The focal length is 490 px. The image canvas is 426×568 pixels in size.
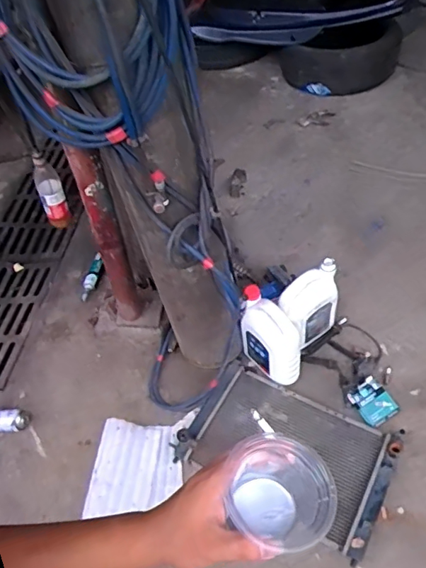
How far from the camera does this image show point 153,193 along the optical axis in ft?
3.456

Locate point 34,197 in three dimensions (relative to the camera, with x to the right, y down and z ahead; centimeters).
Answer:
(-77.5, -37.6, 213.1)

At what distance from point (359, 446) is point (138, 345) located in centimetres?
76.1

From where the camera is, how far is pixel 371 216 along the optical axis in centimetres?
199.6

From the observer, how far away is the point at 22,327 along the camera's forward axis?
6.041ft

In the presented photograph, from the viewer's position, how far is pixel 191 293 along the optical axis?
1326 millimetres

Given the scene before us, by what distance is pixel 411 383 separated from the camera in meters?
1.508

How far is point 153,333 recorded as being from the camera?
1635mm

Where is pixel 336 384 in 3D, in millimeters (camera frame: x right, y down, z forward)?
(376, 306, 1512)

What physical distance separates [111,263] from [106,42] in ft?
2.304

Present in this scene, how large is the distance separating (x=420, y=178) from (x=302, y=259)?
718 mm

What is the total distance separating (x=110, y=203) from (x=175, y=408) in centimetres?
67.3

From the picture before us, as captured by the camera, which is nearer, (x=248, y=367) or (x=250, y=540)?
(x=250, y=540)

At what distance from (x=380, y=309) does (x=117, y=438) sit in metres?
0.966

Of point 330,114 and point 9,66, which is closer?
point 9,66

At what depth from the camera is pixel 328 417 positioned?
56.93 inches

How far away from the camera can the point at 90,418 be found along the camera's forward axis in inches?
60.42

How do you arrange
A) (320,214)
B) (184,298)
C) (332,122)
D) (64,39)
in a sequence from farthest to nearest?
(332,122) → (320,214) → (184,298) → (64,39)

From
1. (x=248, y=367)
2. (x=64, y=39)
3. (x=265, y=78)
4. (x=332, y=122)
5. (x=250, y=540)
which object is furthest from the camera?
(x=265, y=78)

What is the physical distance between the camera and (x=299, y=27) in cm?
239.6

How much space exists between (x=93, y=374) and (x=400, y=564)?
1.054 m

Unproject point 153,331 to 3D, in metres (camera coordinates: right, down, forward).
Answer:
(-0.196, 0.156, 1.630)

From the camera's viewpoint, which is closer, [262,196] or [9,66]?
[9,66]
